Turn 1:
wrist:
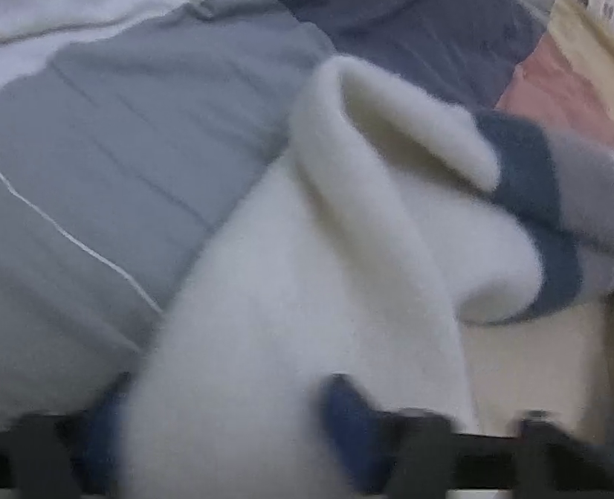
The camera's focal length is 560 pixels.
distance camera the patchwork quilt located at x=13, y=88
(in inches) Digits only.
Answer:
8.7
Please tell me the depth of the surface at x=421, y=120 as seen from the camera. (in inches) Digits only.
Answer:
8.6
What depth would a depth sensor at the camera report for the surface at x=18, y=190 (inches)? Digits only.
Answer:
7.7
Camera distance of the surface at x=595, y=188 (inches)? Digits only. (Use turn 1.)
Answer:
9.3
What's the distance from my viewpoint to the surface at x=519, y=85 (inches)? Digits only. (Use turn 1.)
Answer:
13.9
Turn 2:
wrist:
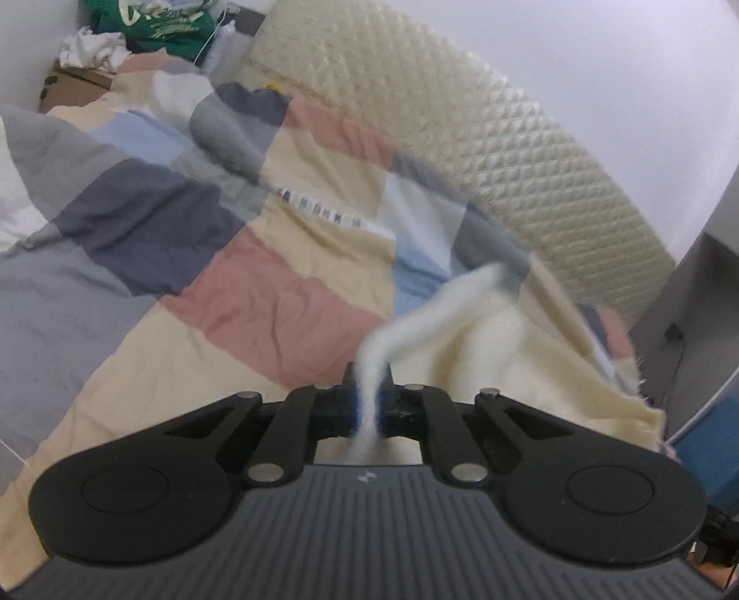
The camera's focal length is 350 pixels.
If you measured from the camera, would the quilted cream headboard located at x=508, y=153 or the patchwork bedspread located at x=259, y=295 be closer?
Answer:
patchwork bedspread
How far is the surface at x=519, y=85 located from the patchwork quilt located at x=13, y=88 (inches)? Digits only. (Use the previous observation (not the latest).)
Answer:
12.1
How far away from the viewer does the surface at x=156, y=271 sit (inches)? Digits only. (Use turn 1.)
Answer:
7.7
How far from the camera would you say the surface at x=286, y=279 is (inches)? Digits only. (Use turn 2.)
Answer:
15.8
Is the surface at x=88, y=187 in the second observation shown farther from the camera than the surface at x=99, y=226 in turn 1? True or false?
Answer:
true
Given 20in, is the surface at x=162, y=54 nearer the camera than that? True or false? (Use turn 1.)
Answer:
true
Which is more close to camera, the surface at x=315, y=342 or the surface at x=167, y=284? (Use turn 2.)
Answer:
surface at x=167, y=284
